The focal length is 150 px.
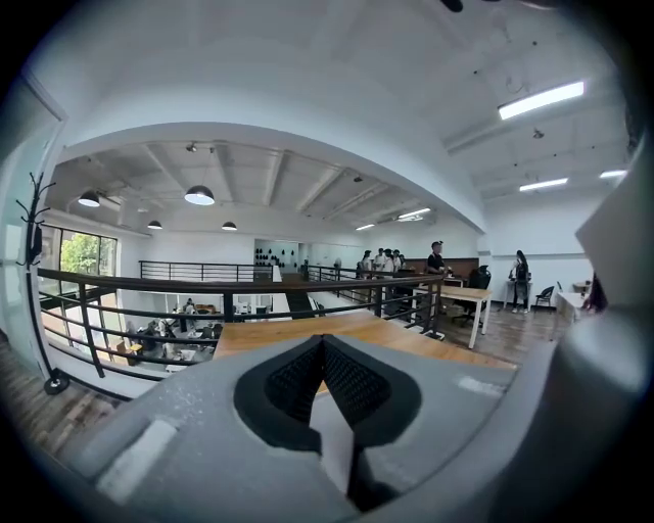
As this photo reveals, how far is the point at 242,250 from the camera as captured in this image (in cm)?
625.7

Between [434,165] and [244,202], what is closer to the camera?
[434,165]

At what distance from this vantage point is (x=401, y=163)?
163.8 cm

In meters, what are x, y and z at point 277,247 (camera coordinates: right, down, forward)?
(-2.229, -0.552, 7.025)

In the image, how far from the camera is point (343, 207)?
6.086 m

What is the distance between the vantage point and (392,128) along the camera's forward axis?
165.0 cm

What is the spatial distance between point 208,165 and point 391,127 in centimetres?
444.0

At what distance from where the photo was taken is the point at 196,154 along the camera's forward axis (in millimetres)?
2680

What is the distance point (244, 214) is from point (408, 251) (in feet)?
24.209

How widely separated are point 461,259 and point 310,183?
598.6cm

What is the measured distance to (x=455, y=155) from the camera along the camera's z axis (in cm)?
237.9

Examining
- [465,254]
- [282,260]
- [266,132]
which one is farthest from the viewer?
[282,260]

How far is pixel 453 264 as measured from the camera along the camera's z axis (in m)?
4.746

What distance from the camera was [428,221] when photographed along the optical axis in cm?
561.1

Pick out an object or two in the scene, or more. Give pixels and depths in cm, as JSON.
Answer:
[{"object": "table", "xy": [306, 330], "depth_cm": 84.5}, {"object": "dark railing", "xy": [203, 287], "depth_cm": 82.8}]

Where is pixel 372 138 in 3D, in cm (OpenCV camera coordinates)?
(54.0, -138.6, 145.8)

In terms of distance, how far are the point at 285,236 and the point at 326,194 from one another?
2696 mm

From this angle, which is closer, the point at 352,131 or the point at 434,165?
the point at 352,131
